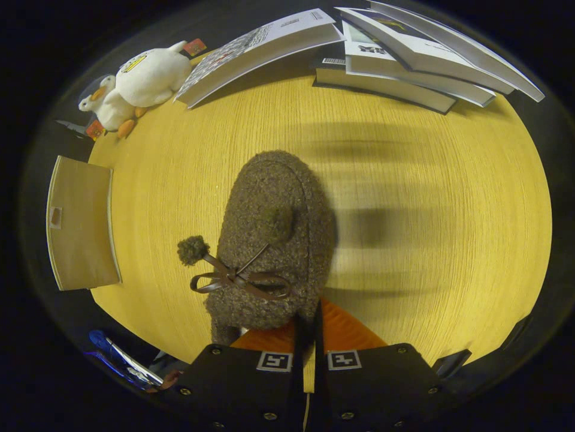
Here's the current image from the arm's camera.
From the camera, how far is the yellow counter seen at x=429, y=197 (centimeters)? Just the number.
15.4
Can you tell if point x=367, y=146 is more than 10 cm away from the camera?
Yes.
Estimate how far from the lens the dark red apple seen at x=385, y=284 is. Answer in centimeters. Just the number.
No dark red apple in view.
Seen from the camera, which is farther off, point x=460, y=183 or the fuzzy brown shoe seen at x=274, y=240?
point x=460, y=183
